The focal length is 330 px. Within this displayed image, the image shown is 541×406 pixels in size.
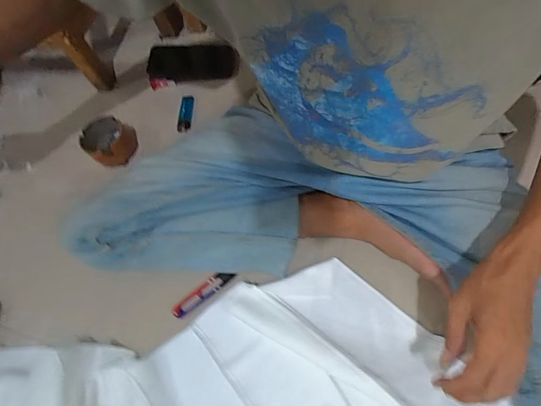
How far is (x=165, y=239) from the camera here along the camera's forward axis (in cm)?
47.7

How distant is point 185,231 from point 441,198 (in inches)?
13.34

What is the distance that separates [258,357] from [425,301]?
0.24m

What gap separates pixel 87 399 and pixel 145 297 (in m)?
0.14

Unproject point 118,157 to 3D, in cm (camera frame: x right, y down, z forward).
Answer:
(-27.8, -8.4, 63.5)

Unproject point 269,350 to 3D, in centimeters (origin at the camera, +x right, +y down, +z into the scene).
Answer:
(-0.1, 20.6, 46.5)

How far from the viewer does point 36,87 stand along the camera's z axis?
0.83 metres

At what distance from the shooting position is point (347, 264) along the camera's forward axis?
1.600 feet

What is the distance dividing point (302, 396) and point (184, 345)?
0.594ft

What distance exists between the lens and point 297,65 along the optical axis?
0.36 m

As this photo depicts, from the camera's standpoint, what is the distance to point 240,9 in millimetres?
321

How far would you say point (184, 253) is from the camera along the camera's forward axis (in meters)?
0.50

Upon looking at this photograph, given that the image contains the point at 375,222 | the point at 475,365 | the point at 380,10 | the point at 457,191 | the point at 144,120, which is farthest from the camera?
the point at 144,120

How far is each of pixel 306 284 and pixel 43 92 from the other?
2.602ft

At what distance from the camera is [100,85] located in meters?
0.75

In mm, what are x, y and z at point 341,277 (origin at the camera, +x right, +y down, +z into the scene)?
(103, 107, 475)

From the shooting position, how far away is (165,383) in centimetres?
46.7

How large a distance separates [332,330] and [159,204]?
29.4 centimetres

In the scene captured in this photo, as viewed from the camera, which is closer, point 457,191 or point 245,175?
point 457,191

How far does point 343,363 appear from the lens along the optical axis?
0.42 metres

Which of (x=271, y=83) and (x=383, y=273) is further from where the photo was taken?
(x=383, y=273)

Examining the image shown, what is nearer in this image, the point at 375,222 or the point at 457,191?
the point at 457,191

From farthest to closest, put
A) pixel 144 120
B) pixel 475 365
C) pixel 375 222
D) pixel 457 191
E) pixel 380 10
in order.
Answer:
1. pixel 144 120
2. pixel 375 222
3. pixel 457 191
4. pixel 475 365
5. pixel 380 10
